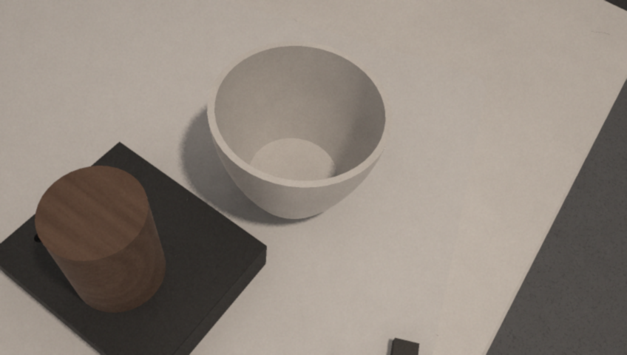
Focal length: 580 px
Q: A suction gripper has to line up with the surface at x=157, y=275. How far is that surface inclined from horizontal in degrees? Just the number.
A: 90
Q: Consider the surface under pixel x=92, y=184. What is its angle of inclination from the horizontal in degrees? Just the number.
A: 0
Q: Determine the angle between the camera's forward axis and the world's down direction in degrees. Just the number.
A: 33
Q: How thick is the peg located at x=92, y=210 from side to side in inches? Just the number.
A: 1.6
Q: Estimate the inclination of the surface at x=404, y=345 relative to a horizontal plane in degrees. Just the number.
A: 0
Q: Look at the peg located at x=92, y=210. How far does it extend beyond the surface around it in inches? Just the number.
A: 2.1
